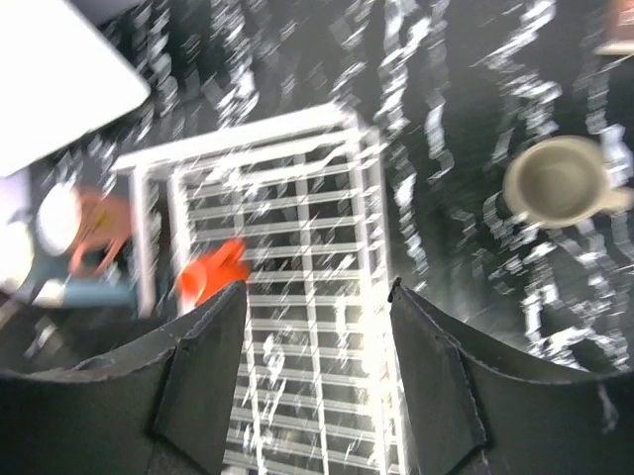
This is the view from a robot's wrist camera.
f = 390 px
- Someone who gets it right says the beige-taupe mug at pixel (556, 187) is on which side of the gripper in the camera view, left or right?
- right
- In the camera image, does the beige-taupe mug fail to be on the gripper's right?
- no
